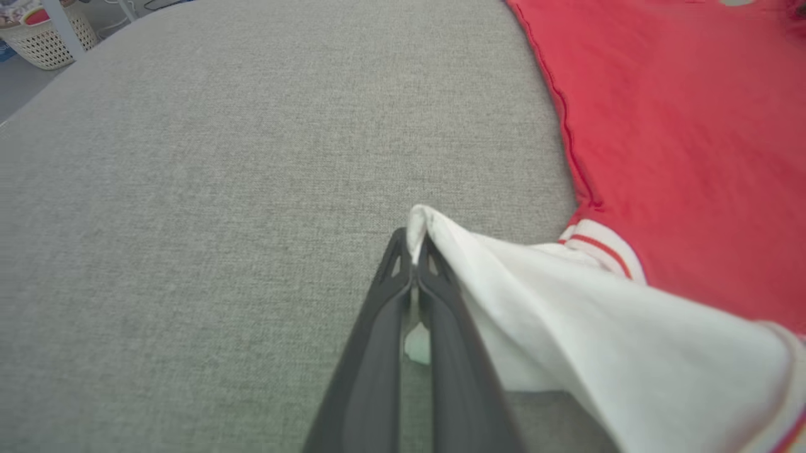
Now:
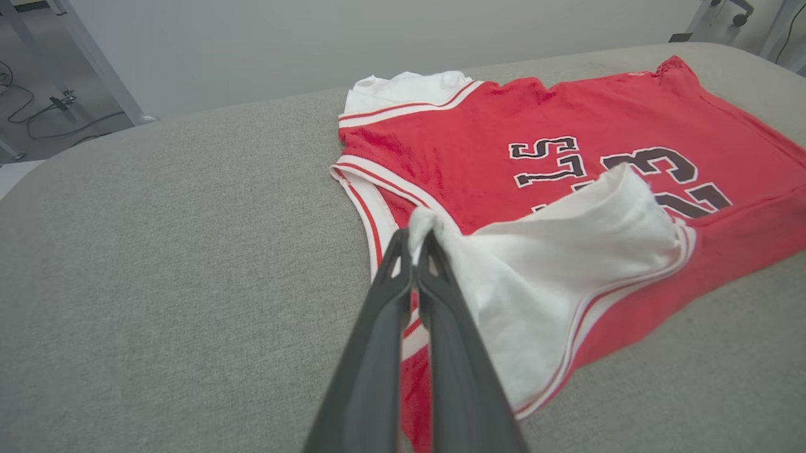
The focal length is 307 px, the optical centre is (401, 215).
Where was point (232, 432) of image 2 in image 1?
[277, 311]
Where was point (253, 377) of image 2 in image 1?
[320, 254]
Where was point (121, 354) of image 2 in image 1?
[176, 186]
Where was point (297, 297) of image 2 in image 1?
[394, 180]
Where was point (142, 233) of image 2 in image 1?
[233, 76]
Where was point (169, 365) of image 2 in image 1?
[224, 212]
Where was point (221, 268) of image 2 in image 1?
[309, 127]
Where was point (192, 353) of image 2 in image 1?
[254, 207]
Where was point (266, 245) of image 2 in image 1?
[366, 116]
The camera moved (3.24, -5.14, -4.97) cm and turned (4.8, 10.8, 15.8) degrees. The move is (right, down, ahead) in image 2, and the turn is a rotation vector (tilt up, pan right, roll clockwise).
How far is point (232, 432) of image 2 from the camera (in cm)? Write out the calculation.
Match in image 1: (277, 311)
Lens distortion: too large to triangulate
Depth ≈ 15.2 cm
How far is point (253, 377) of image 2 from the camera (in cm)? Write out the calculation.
Match in image 1: (320, 254)
Lens distortion: small
Without the rotation = (320, 254) rotated by (-4.8, -10.8, -15.8) degrees = (272, 315)
Disparity in y = 315 - 377 = -62 px
Pixels from centre = 315 - 215 = 100 px
Depth = (focal length · move down - pixels from centre · move ahead) / disparity = (307 · (-5.14) - 100 · (-4.97)) / (-62) = (-1577.98 - (-497)) / (-62) = -1080.98 / (-62) = 17.4 cm
